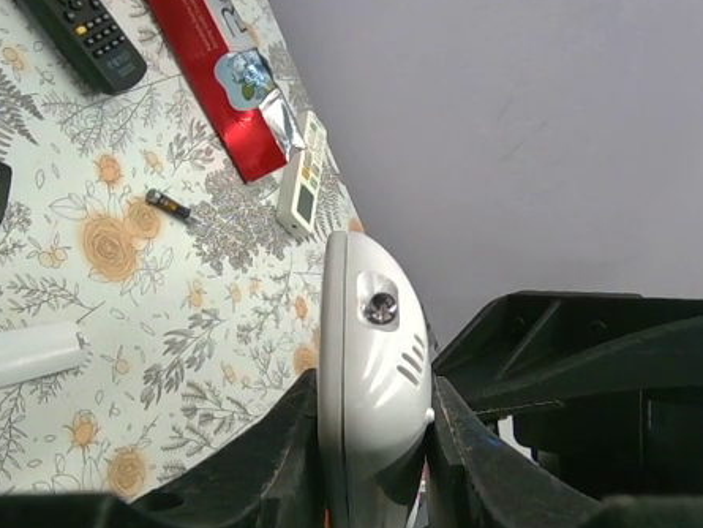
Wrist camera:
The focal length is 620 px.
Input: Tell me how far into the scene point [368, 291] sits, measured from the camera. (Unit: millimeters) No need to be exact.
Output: Somewhere near 109 millimetres.
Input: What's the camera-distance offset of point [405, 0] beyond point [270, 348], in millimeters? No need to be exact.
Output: Roughly 169 millimetres farther from the camera.
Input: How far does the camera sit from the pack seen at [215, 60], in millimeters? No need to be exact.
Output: It's roughly 518 millimetres from the lens.
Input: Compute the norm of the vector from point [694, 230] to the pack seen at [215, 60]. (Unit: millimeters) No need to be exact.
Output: It's about 532 millimetres.
